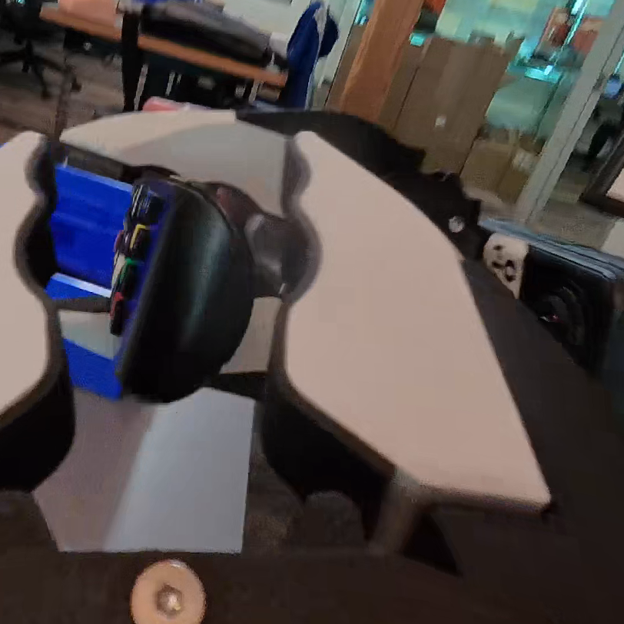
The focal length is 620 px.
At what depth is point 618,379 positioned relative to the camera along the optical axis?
0.554 ft

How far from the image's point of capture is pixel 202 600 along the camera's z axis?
2.21 inches

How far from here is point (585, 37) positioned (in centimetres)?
475.7

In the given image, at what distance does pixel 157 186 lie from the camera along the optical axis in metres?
0.135
